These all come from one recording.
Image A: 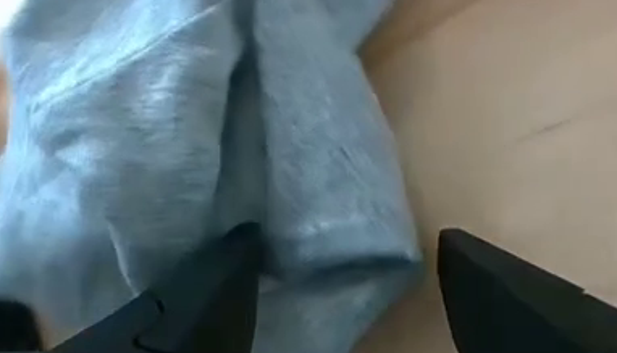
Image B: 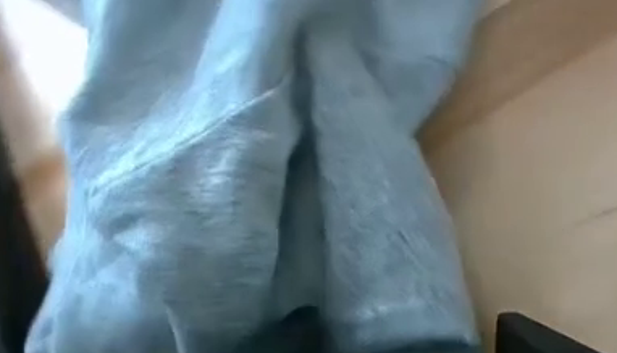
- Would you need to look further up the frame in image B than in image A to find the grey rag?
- no
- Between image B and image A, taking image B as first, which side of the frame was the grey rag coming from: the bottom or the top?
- the bottom
